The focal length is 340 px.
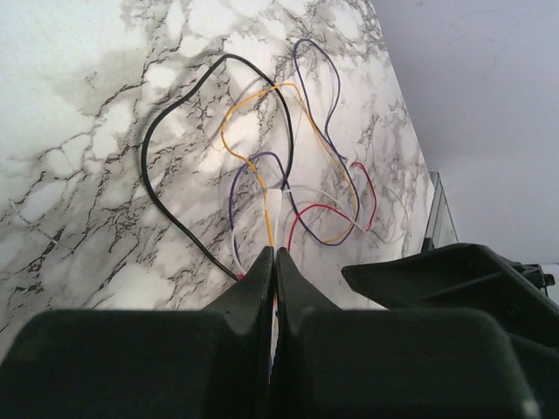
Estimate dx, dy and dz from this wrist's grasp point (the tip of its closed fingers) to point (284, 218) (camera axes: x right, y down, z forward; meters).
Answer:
(0.010, -0.012, 0.111)

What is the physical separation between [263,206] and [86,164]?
121 millimetres

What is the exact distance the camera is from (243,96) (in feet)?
0.81

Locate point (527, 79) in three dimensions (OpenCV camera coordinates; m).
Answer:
(0.417, -0.219, 0.567)

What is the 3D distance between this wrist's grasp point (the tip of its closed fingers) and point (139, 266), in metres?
0.06

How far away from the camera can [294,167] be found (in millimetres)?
285

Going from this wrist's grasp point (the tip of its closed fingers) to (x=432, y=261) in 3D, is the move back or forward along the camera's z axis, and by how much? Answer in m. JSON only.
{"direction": "forward", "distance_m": 0.024}

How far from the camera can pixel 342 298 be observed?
1.023ft

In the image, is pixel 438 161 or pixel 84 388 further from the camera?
pixel 438 161

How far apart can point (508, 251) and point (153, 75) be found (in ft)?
2.67

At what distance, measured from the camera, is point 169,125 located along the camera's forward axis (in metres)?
0.19

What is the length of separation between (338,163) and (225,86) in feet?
0.51

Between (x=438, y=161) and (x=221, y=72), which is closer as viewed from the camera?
(x=221, y=72)

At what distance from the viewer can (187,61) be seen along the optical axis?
0.687 feet

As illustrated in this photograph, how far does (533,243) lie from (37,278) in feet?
2.80

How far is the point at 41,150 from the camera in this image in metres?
0.14

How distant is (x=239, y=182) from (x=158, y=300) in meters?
0.09

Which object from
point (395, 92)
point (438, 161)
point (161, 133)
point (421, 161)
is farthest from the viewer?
point (438, 161)

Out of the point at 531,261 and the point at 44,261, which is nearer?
the point at 44,261

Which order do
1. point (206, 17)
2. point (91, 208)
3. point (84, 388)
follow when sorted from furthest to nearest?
point (206, 17) → point (91, 208) → point (84, 388)

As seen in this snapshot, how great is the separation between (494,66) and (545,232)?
35.6 centimetres

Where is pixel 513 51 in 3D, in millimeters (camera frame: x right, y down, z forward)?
(384, -262, 556)

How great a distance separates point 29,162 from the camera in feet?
0.44

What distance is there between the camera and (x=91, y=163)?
153mm

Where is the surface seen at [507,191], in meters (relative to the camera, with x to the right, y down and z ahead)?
(0.457, -0.038, 0.677)

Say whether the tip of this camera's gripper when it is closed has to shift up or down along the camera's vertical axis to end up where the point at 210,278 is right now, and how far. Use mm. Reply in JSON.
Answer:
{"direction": "down", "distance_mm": 21}

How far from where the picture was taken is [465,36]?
573 millimetres
